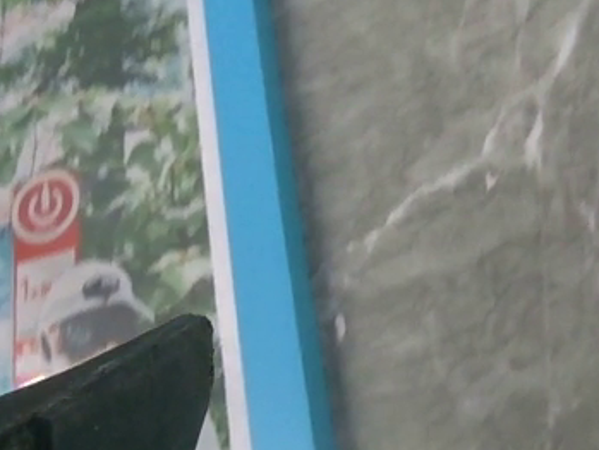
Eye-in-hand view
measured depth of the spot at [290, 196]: 10.5in
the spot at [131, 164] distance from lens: 11.5in
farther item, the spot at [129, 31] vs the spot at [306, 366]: the spot at [129, 31]
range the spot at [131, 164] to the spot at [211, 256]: 2.1in
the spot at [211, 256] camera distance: 10.4in
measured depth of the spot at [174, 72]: 11.8in
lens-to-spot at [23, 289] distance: 11.4in
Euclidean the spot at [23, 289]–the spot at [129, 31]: 4.2in
